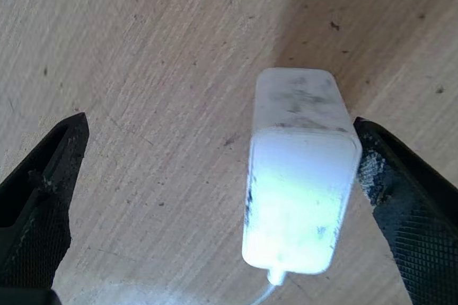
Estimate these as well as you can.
The real-world width of the adapter is close to 28 millimetres.
